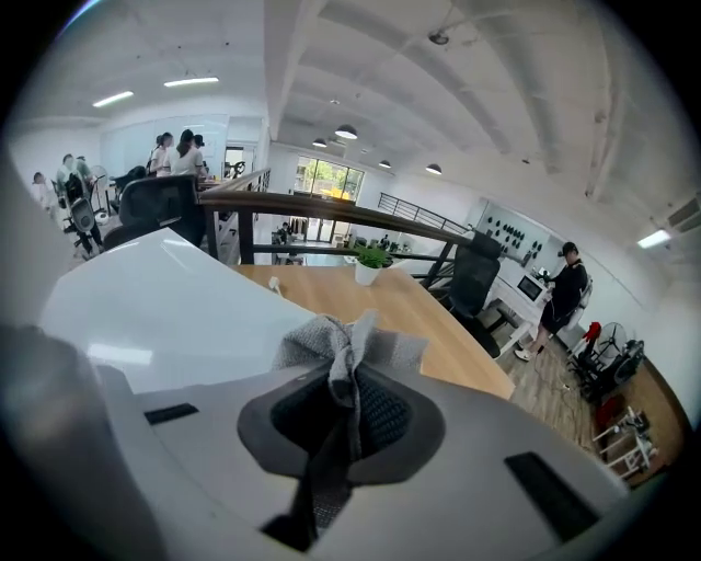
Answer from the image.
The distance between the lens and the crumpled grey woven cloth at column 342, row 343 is 0.104 meters.
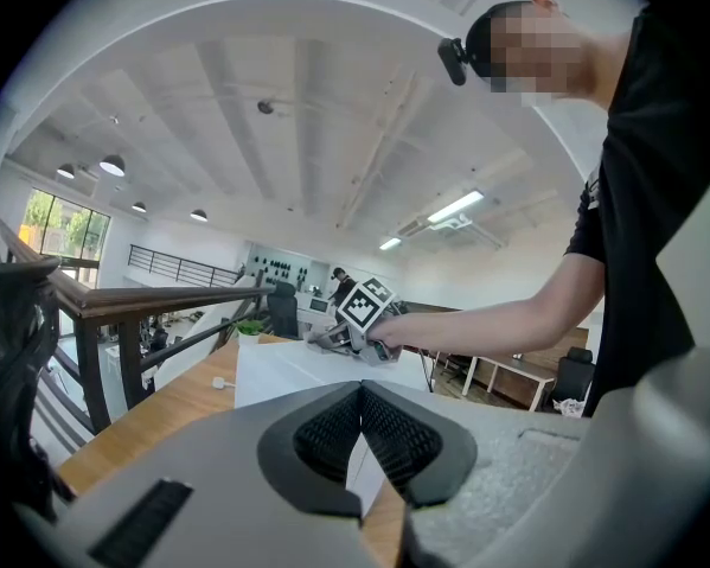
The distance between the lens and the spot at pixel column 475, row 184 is 2.336 meters.
